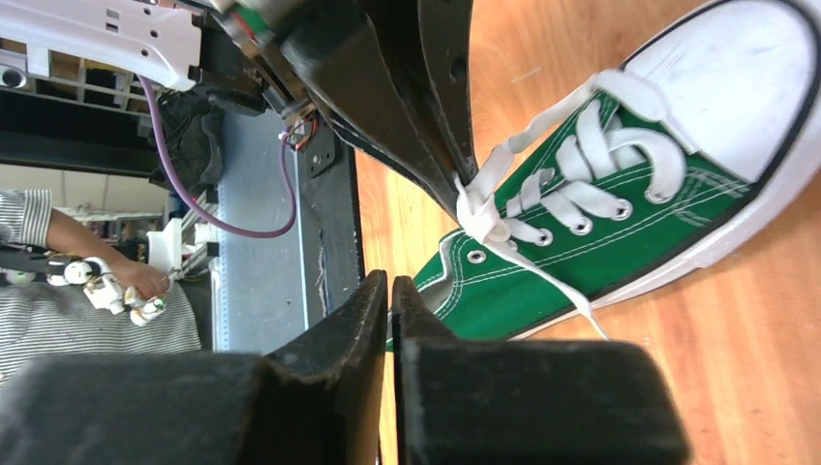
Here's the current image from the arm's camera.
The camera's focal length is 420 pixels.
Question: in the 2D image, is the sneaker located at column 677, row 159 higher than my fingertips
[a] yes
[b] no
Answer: [a]

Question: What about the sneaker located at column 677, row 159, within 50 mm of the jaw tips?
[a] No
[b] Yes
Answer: [a]

